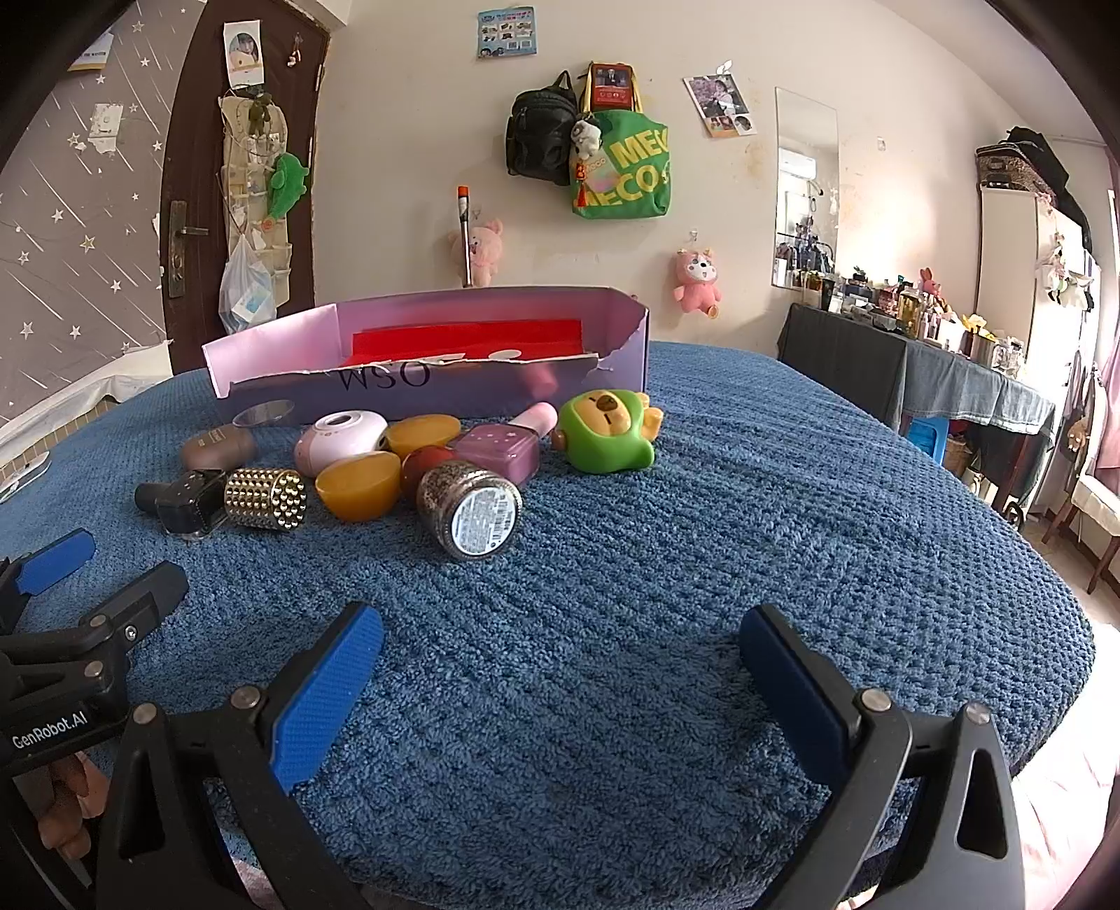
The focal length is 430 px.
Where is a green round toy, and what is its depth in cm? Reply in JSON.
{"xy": [604, 431], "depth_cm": 18.4}
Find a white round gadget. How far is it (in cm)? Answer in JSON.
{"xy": [348, 434], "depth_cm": 18.7}
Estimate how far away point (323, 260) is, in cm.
129.9
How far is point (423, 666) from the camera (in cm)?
10.3
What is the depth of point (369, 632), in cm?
9.8
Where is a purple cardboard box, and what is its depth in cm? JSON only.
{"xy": [293, 355], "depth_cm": 34.8}
